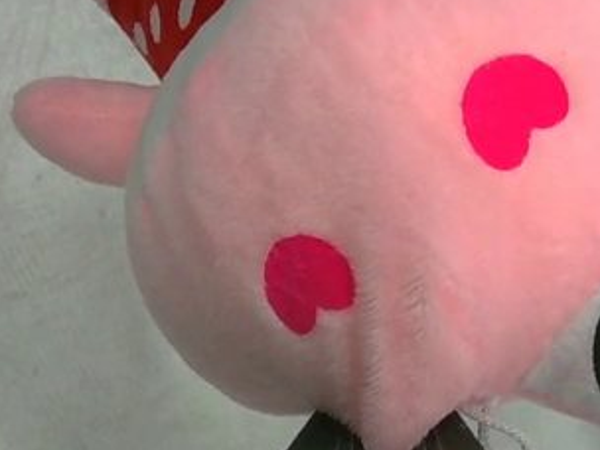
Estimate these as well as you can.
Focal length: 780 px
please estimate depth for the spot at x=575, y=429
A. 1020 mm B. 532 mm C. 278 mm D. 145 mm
B. 532 mm

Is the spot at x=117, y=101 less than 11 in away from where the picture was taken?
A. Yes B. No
A. Yes

